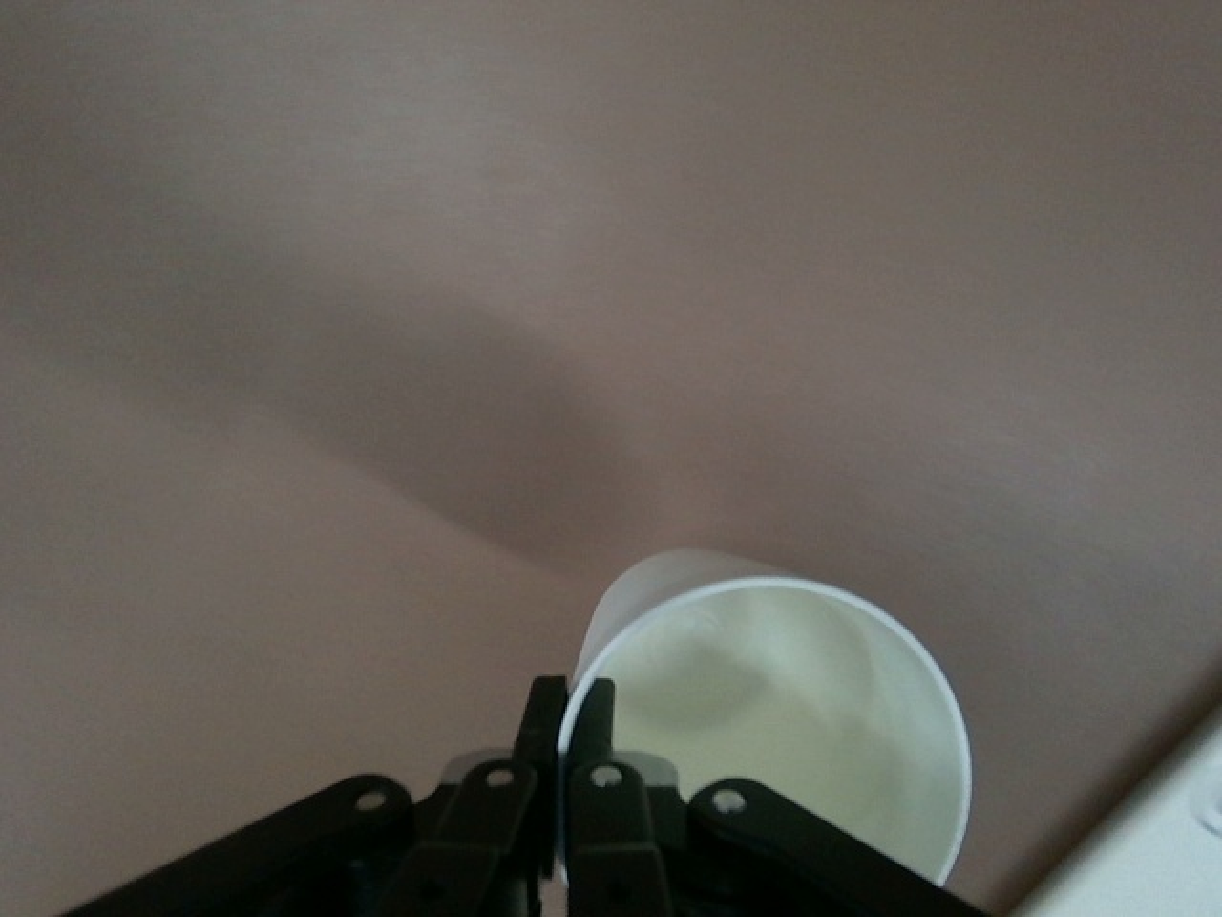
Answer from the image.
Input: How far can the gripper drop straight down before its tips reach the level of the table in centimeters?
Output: The drop is 13.1 centimeters.
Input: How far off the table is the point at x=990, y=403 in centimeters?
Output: It's 0.0 centimeters up.
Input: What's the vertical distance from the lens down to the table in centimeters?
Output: The camera is at 27.8 centimeters.
